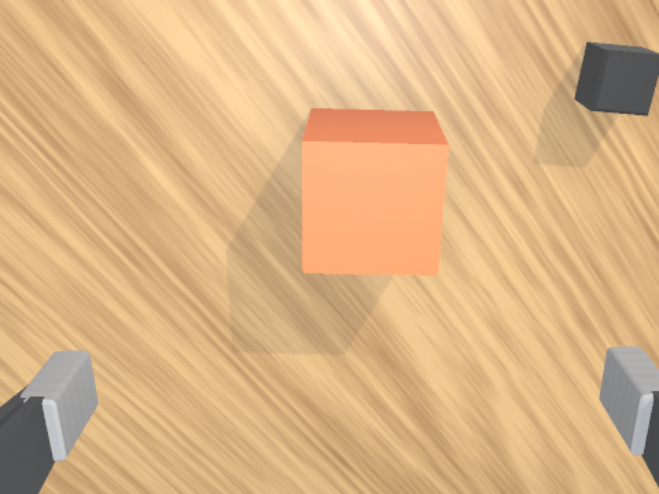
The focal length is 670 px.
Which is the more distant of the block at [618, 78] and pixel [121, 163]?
It would be pixel [121, 163].
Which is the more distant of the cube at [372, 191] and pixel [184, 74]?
It would be pixel [184, 74].
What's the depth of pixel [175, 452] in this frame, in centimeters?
Estimated at 36.9 cm.
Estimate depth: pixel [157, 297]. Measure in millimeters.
About 329 mm.
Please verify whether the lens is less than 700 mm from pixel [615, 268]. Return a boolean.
true
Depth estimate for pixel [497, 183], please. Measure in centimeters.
It's roughly 29.8 cm from the lens.
